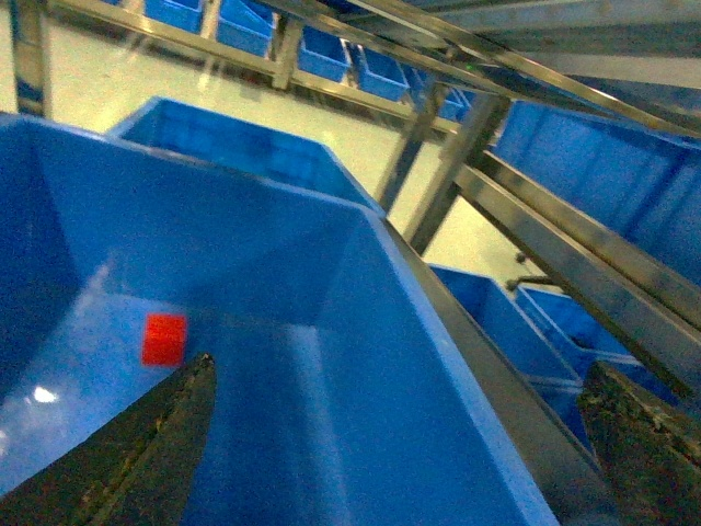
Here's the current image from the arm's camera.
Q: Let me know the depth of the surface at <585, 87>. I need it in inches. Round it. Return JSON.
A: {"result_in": 16}
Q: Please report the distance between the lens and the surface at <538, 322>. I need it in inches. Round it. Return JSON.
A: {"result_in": 51}
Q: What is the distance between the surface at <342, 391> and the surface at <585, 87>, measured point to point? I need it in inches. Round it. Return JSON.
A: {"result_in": 14}
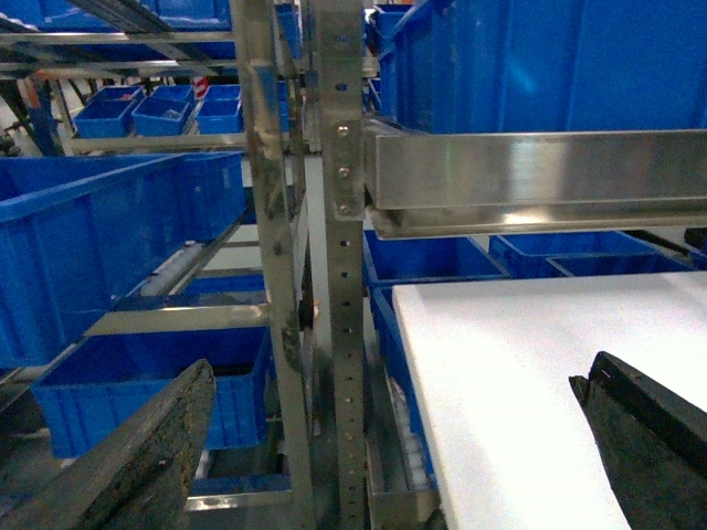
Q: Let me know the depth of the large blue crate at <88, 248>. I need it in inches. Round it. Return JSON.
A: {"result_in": 21}
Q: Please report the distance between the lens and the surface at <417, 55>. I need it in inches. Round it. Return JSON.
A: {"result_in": 24}
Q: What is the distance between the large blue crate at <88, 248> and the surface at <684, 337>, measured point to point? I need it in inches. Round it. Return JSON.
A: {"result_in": 26}
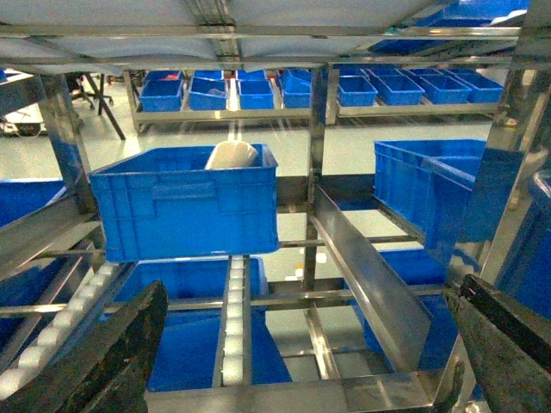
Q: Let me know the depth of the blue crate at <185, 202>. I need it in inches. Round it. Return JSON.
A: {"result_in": 23}
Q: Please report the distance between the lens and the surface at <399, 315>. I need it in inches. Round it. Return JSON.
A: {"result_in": 18}
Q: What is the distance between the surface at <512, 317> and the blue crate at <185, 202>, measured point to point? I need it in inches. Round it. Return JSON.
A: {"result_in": 22}
